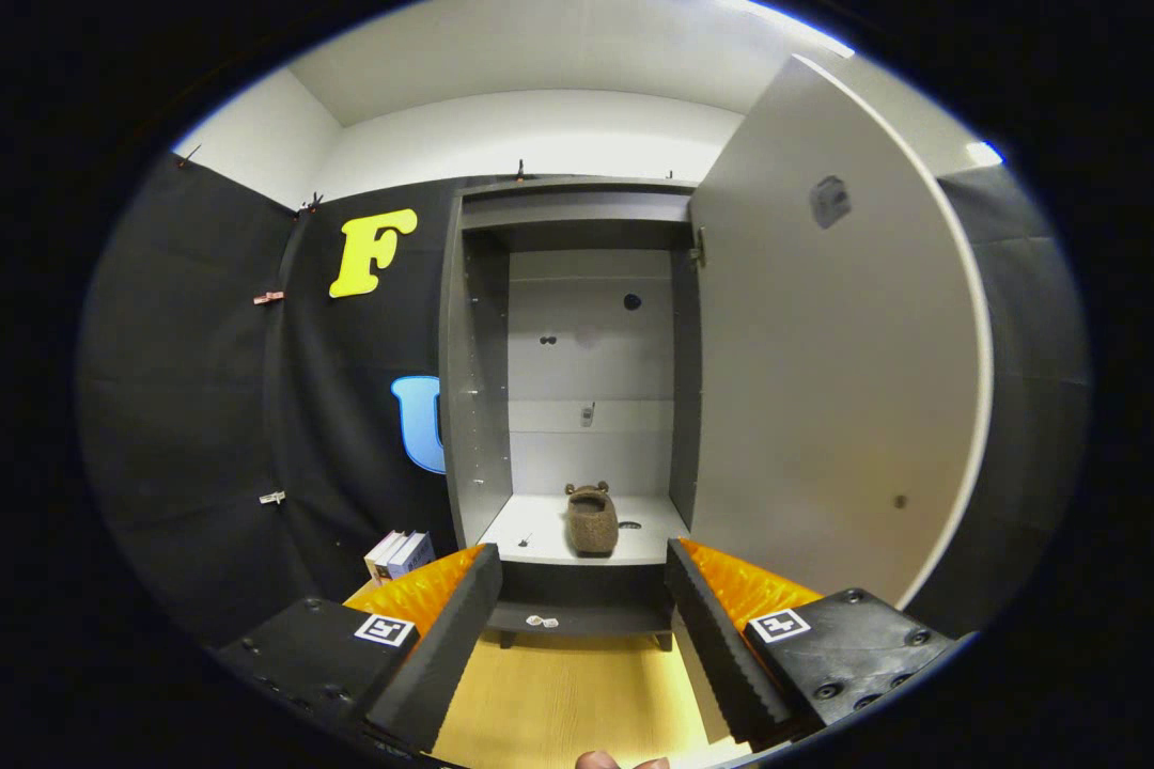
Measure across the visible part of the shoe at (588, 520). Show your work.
Physical size ≈ 8.0 cm
Edges: (564, 522), (617, 518)
Size in the image = √((617 - 564)² + (522 - 518)²) = 53 px
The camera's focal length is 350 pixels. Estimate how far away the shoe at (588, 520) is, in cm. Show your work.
Depth = focal length · physical size / size in the image = 350 · 8.0 / 53 = 52.8 cm
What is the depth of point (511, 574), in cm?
67.3
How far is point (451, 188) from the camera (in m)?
0.779
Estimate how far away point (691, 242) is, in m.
0.475
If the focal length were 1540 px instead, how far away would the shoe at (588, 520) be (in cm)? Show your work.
Depth = focal length · physical size / size in the image = 1540 · 8.0 / 53 = 232.5 cm
